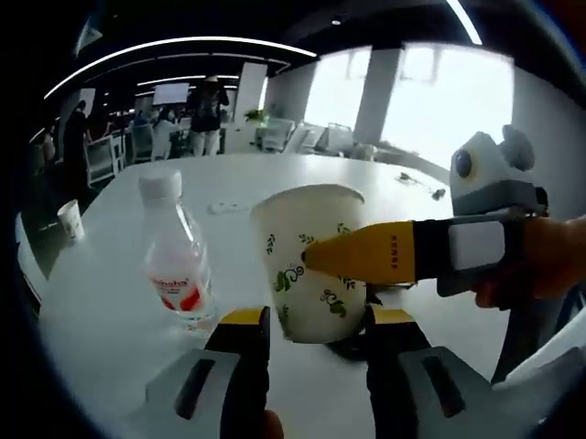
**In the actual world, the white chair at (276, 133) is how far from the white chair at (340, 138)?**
118 cm.

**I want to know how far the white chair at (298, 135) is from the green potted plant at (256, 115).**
190 cm.

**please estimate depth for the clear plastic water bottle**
11 cm.

